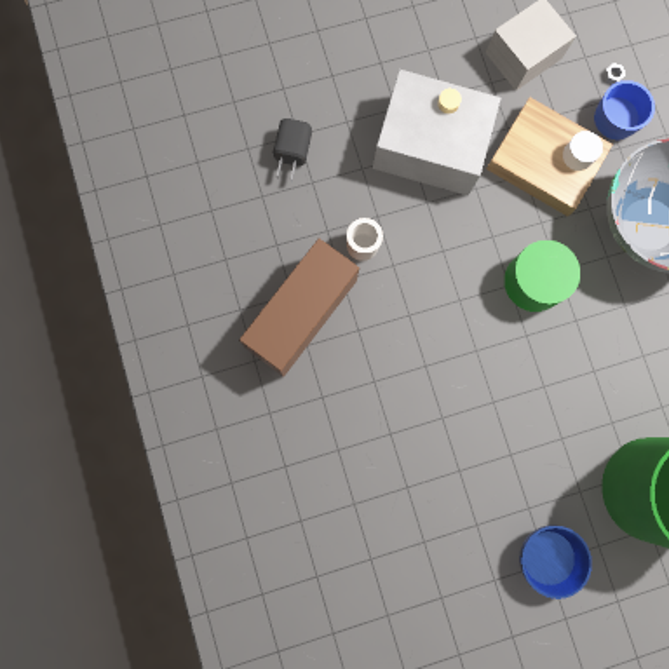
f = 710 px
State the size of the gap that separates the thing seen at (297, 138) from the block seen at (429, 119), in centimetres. 6.1 cm.
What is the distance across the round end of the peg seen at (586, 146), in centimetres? 2.8 cm.
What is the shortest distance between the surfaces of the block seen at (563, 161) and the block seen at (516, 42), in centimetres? 1.7 cm.
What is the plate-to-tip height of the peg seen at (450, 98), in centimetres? 0.9 cm.
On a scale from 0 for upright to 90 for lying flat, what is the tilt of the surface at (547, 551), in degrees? 90 deg.
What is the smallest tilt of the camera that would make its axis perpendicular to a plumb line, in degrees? 81 deg.
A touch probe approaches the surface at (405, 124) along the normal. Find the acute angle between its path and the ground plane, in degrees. 90 deg.
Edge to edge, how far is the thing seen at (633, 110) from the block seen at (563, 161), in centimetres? 1.3 cm.
